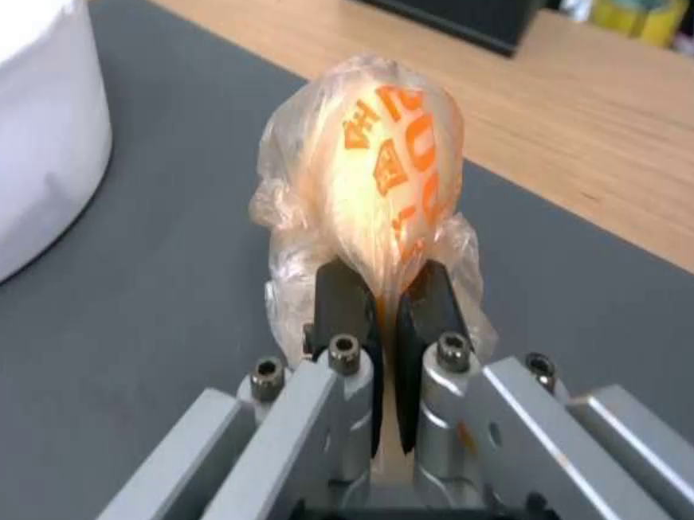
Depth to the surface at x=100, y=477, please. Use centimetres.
16.1
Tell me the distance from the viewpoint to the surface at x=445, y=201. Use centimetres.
12.6
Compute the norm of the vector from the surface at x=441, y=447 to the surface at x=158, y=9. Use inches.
16.7
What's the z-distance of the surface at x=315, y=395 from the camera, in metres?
0.075
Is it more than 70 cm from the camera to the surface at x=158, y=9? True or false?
False
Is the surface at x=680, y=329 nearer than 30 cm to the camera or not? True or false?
True
